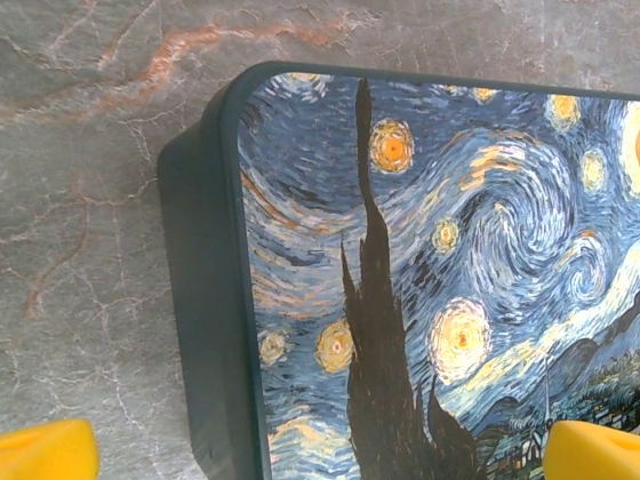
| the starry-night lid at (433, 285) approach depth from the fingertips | 0.033 m |
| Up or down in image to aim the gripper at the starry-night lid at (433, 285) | up |
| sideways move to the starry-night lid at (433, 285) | right 0.028 m |
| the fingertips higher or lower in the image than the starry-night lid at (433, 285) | lower |
